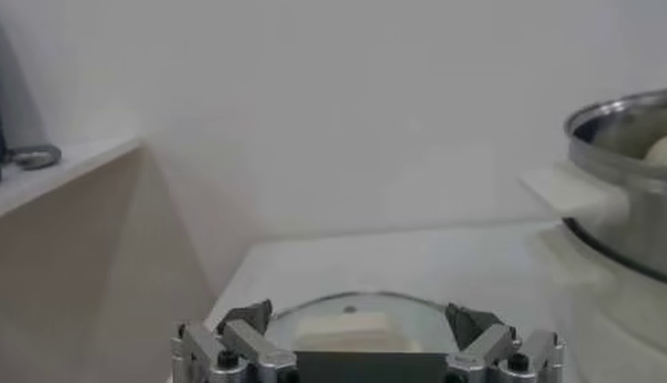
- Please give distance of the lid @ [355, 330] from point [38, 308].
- about 81.3 cm
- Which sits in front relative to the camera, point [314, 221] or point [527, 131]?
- point [527, 131]
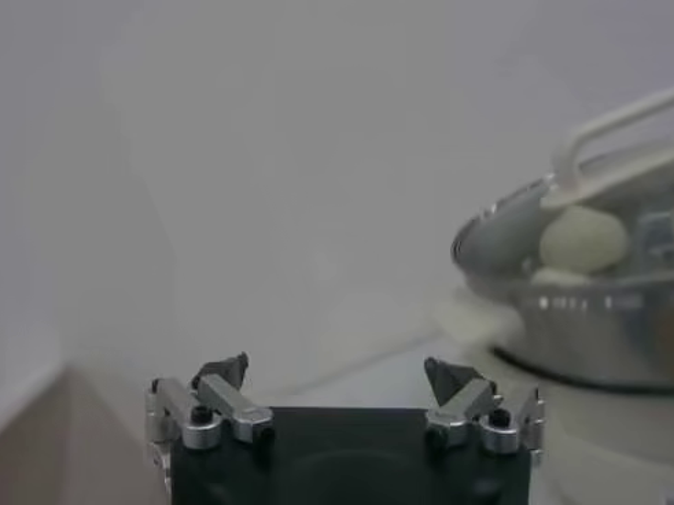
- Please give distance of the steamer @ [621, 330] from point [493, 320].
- about 7.4 cm
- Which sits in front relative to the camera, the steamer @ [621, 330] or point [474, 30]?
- the steamer @ [621, 330]
